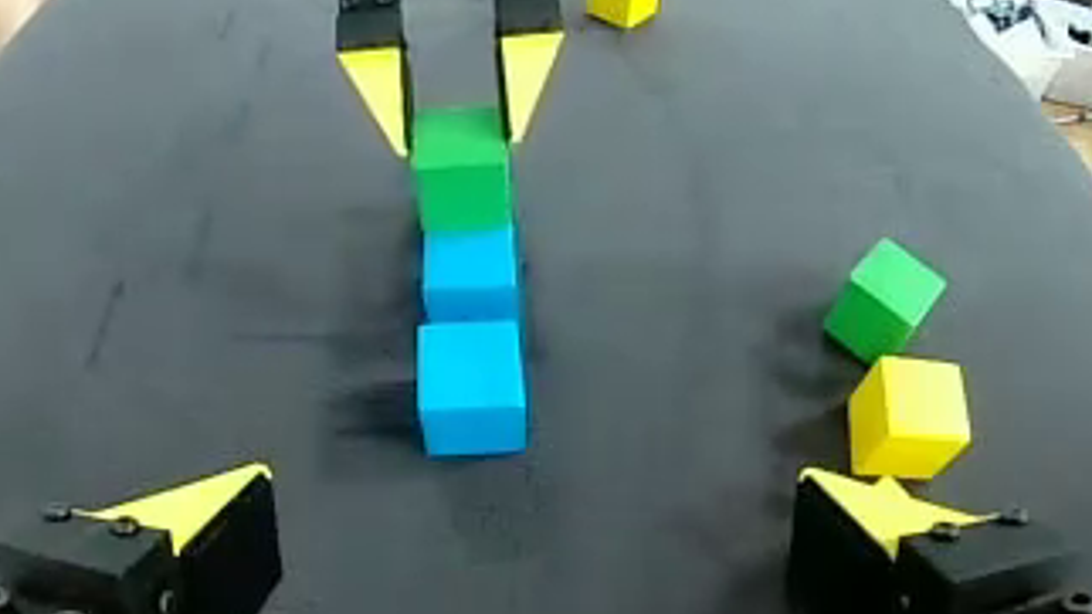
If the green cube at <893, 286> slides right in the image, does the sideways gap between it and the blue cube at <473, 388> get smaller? No.
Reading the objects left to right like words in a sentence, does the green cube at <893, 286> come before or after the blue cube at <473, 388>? After.
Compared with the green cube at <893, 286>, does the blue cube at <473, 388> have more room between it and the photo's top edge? Yes.
